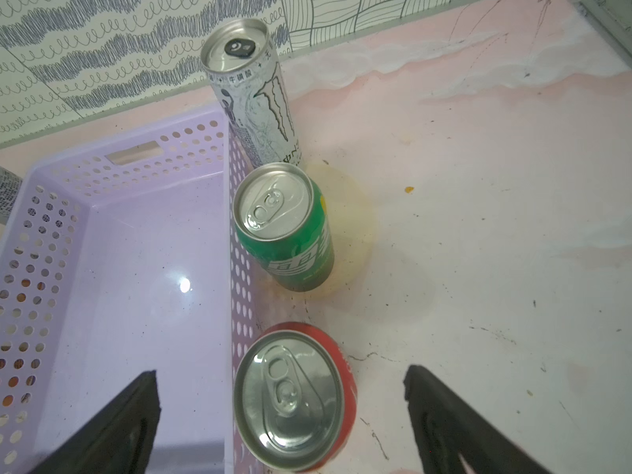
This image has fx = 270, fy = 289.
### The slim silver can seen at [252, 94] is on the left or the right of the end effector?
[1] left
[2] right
[1] left

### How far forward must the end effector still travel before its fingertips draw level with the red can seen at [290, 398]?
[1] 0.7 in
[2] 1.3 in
[1] 0.7 in

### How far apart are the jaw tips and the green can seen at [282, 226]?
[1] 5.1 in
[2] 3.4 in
[2] 3.4 in

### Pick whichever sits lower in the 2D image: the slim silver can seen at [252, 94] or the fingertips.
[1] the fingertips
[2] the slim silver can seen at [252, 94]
[1] the fingertips

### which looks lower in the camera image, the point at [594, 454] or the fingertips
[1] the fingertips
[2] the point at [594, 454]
[2] the point at [594, 454]

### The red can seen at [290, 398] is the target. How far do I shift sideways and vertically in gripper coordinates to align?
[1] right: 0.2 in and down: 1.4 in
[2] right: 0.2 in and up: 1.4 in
[1] right: 0.2 in and down: 1.4 in

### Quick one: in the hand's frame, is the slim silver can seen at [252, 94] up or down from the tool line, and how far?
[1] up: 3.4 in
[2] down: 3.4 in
[1] up: 3.4 in

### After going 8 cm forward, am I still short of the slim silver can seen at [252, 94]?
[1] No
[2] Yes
[2] Yes

